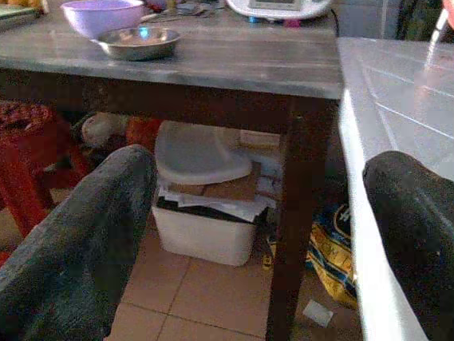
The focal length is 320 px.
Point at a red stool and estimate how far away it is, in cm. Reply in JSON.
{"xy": [25, 137], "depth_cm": 77.8}
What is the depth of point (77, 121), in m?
1.125
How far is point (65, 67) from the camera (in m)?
0.451
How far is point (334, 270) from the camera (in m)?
0.827
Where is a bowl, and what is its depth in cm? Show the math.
Pixel: (94, 17)
Edge pixels: (68, 21), (143, 15)
Size in pixels = √((143 - 68)² + (21 - 15)²) = 75 px
True size ≈ 12.2 cm
Depth = focal length · true size / size in pixels = 320 · 12.2 / 75 = 52.1 cm
